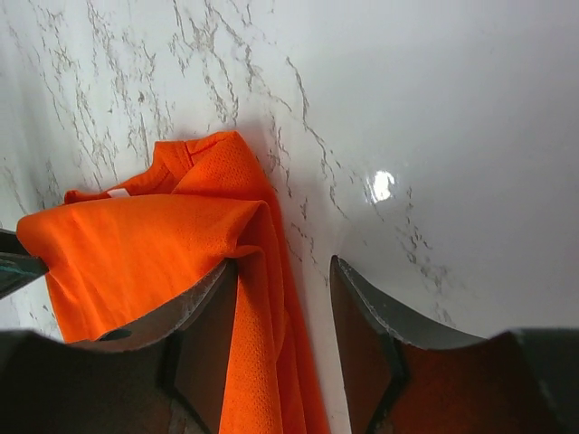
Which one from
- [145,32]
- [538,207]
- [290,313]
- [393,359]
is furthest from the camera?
[145,32]

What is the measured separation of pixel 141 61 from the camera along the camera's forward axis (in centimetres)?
20.1

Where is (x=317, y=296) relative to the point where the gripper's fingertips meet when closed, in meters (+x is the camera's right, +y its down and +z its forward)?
(0.016, 0.015, 0.014)

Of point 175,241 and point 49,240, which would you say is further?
point 49,240

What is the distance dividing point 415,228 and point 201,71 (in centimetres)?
12.7

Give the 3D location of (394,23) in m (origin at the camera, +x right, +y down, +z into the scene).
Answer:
(0.036, -0.066, 0.118)

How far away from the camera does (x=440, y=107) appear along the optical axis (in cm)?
11.5

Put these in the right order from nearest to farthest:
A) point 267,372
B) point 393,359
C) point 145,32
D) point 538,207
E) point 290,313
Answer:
1. point 393,359
2. point 538,207
3. point 267,372
4. point 290,313
5. point 145,32

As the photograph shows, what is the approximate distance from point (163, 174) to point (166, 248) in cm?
4.9

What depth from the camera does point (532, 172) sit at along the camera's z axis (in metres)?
0.10

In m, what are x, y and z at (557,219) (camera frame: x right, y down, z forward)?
(0.080, 0.000, 0.103)

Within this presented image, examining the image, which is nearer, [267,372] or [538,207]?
[538,207]

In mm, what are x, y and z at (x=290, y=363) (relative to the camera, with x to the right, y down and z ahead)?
(1, 68, 166)

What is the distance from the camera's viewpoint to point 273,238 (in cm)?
15.6

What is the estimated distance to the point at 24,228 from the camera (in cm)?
26.0

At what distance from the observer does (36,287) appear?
1.322ft

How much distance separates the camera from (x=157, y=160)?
0.20 m

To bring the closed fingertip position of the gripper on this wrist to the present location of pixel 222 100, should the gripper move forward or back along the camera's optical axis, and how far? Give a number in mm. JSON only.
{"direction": "forward", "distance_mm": 22}

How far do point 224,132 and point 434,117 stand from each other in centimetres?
9.4

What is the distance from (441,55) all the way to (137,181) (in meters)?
0.18

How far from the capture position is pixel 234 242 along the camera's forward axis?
5.64 inches

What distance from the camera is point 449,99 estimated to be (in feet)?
0.37

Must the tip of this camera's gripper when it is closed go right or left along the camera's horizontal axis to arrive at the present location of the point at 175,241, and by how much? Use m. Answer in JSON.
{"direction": "left", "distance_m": 0.050}

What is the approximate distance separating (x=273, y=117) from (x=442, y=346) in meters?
0.12

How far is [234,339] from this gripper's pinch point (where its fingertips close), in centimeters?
3.8

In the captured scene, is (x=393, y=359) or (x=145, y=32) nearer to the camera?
(x=393, y=359)

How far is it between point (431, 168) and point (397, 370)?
8.1cm
